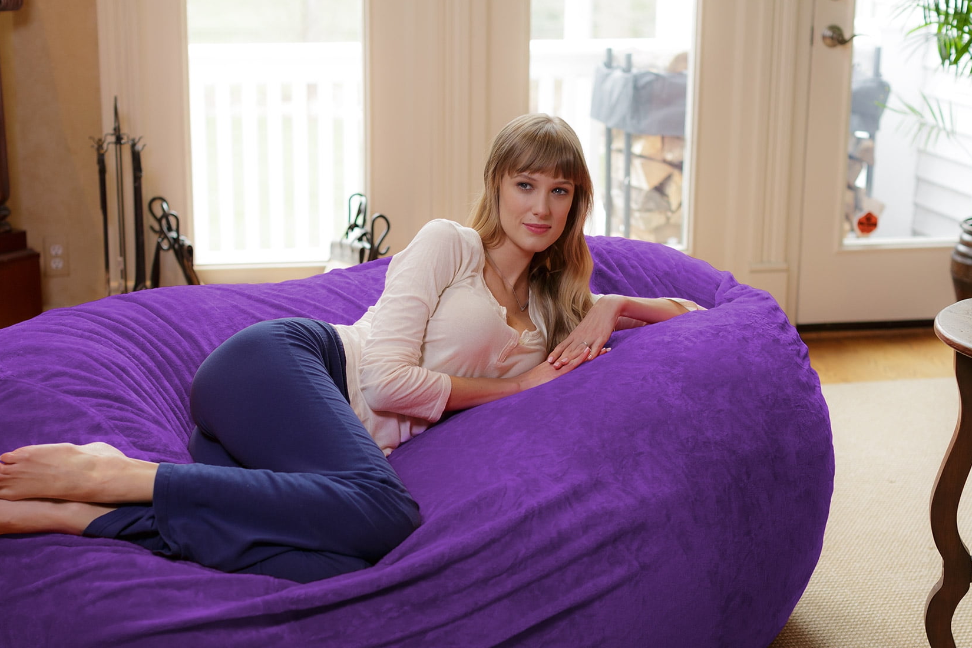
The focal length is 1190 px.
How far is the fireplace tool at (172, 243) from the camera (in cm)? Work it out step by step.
Edge pixels: (153, 197), (159, 285)
Physical span across the line of sight ≈ 30.3 cm
Span in pixels = √((159 − 153)² + (285 − 197)²) = 88 px
Depth = focal length × physical span ÷ span in pixels = 1190 × 30.3 ÷ 88 = 409.7 cm
